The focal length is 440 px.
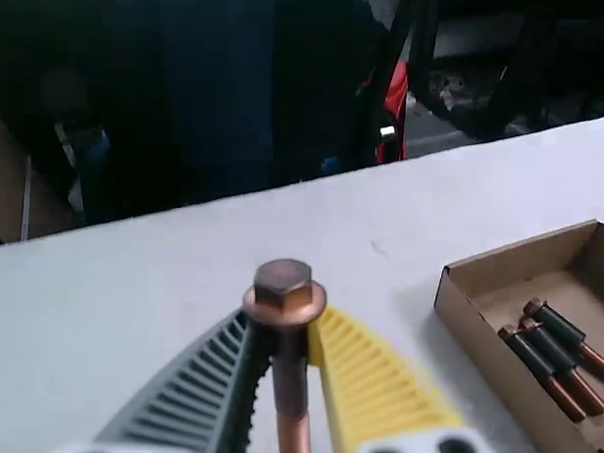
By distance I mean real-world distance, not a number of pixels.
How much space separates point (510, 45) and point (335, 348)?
7.259ft

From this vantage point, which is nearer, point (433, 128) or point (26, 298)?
point (26, 298)

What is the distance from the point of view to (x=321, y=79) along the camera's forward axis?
598mm

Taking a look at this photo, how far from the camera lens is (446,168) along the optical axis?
1.658 feet

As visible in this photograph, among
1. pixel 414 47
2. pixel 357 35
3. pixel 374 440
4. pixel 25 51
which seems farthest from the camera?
pixel 414 47

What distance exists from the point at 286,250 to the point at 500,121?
1640 millimetres

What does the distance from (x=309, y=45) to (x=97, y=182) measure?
1.283ft

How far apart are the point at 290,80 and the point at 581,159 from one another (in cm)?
36.2

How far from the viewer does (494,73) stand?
2072 millimetres

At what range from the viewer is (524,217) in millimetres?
441

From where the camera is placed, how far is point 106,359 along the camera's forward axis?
33.4 centimetres

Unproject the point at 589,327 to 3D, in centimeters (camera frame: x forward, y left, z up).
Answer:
(34.3, -22.4, -7.9)

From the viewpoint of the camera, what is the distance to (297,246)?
1.361 ft

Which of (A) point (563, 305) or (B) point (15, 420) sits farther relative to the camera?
(A) point (563, 305)

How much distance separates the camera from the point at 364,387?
3.39 inches

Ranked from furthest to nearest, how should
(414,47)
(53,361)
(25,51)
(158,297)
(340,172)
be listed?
1. (414,47)
2. (25,51)
3. (340,172)
4. (158,297)
5. (53,361)

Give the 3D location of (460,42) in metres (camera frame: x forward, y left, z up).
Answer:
(1.864, -0.668, 0.775)

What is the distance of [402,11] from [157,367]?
511mm

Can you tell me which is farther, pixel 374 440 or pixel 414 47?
pixel 414 47

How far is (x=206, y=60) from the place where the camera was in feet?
1.417

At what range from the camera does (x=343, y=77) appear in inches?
24.43

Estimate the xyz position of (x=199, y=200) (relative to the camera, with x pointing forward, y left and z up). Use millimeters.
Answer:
(513, 118, 30)

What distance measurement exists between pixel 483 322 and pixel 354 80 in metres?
0.441
